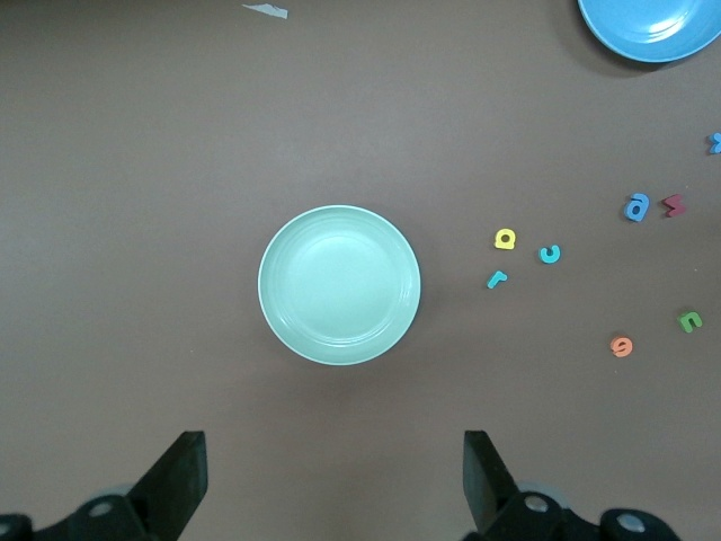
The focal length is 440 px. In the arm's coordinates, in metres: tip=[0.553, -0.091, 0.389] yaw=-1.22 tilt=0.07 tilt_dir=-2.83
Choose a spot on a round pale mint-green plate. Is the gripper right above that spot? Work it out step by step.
Round pale mint-green plate: at (339, 276)
Going straight down, the gripper lands at: (356, 276)
Gap right in the image ≈ -0.022 m
Gap up in the image ≈ 0.001 m
Image right, in the arm's axes = (cos(yaw), sin(yaw)) = (cos(-1.22), sin(-1.22)) = (0.344, -0.939)
Image up, in the arm's axes = (-sin(yaw), cos(yaw)) = (0.939, 0.344)
Move = gap right * image right + gap up * image up = -0.022 * (0.344, -0.939) + 0.001 * (0.939, 0.344) = (-0.007, 0.021) m
Target = tip + move = (0.553, -0.091) + (-0.007, 0.021) = (0.546, -0.070) m
Length of the move = sqrt((-0.007)^2 + 0.021^2) = 0.022 m
Lined up (within 0.02 m)? 0.022 >= 0.02, so no
